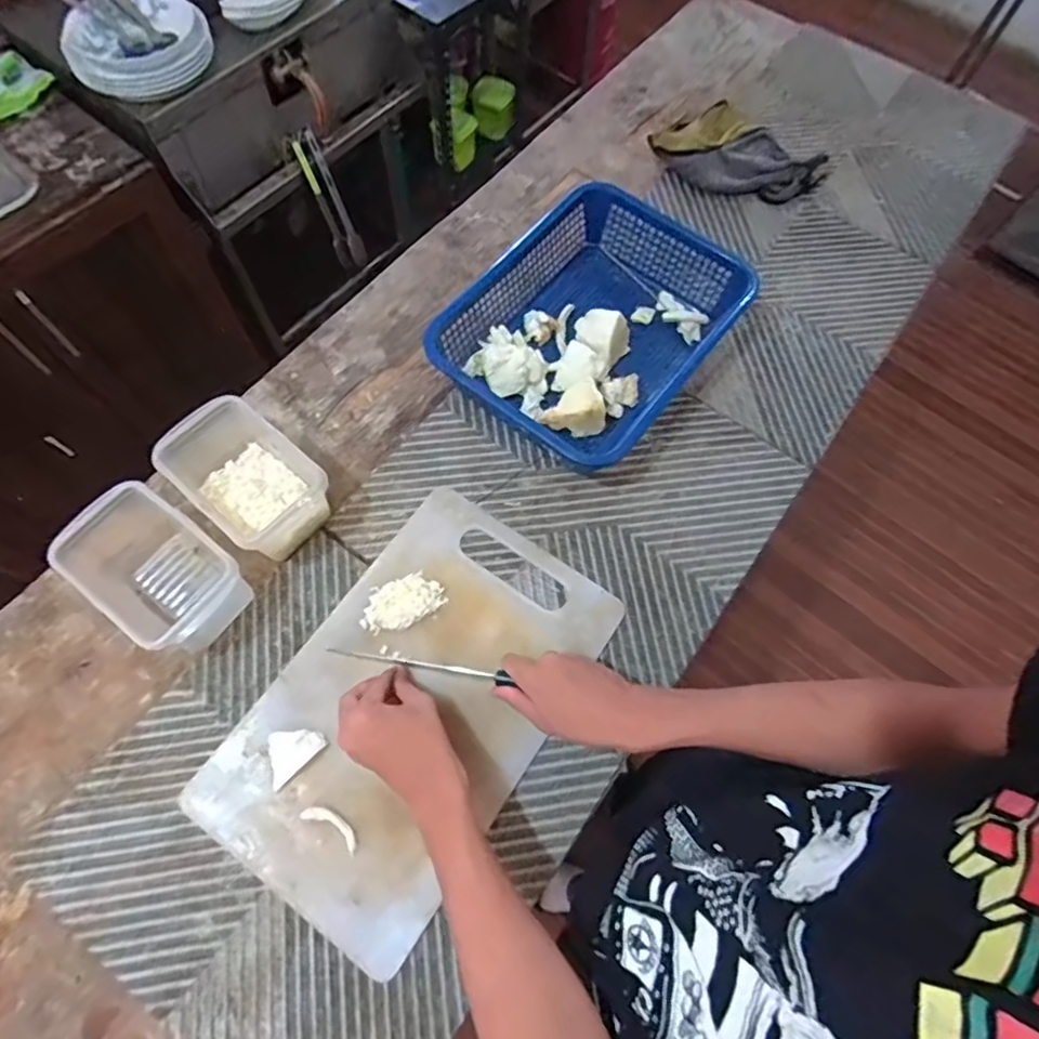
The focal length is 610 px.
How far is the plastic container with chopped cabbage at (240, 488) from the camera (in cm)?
63.9
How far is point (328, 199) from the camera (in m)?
1.254
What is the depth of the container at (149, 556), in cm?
60.2
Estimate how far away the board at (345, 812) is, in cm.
59.9
